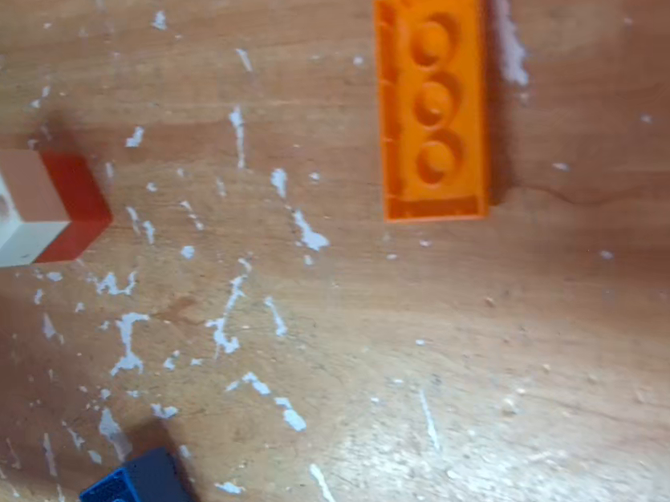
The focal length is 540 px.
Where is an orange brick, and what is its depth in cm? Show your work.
Location: (430, 32)
Edge pixels: (380, 100), (484, 95)
Span in pixels = sqrt((484 - 380)^2 + (100 - 95)^2) = 104 px
Actual span: about 3.2 cm
Depth = focal length * actual span / span in pixels = 540 * 3.2 / 104 = 16.6 cm
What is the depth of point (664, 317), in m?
0.151
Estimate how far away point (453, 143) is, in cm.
16.0
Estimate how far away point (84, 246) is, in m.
0.237
